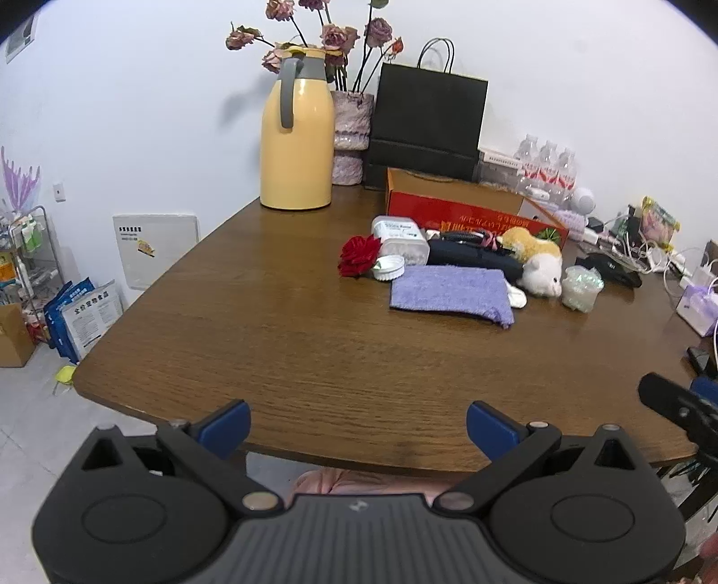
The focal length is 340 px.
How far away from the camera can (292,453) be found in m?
0.208

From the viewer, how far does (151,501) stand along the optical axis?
0.052 metres

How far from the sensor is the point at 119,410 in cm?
21.3

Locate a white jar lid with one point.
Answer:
[389, 267]

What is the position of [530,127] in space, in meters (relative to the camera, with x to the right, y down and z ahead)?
(0.459, -0.529, 0.697)

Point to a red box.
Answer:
(453, 202)

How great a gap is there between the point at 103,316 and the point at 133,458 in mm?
1483

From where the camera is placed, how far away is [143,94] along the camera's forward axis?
0.713m

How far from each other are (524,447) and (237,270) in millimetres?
380

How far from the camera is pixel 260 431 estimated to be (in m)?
0.215

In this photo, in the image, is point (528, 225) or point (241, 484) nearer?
point (241, 484)

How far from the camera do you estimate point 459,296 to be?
360 millimetres

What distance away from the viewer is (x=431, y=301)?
352 mm

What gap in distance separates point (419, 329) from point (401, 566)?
0.289 meters

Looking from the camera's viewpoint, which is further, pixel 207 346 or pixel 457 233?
pixel 457 233

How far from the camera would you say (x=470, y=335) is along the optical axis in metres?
0.327

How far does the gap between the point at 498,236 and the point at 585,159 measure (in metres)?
0.603

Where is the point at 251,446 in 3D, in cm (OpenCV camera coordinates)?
(-7.3, 8.2, 20.7)

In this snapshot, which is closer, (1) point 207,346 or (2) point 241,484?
(2) point 241,484

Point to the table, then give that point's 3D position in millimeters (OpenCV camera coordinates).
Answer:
(268, 324), at (-87, 0, 310)
